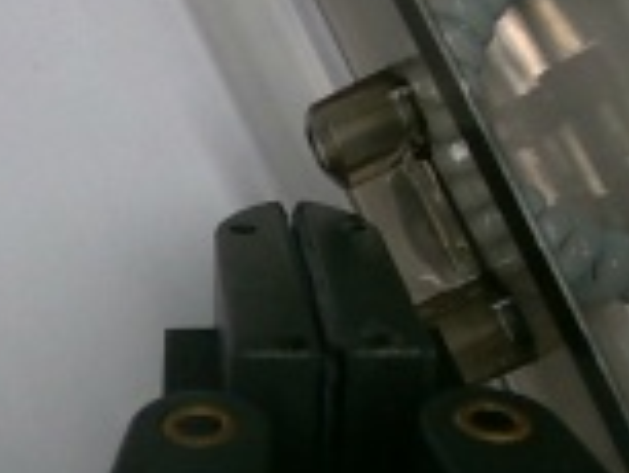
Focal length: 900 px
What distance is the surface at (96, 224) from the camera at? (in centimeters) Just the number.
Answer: 11.3
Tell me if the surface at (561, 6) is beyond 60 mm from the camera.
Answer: Yes.
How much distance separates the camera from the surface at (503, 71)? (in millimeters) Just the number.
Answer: 109
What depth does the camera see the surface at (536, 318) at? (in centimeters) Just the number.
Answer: 9.0
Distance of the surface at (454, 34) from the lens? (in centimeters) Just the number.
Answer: 10.0
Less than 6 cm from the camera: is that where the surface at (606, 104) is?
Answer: No.
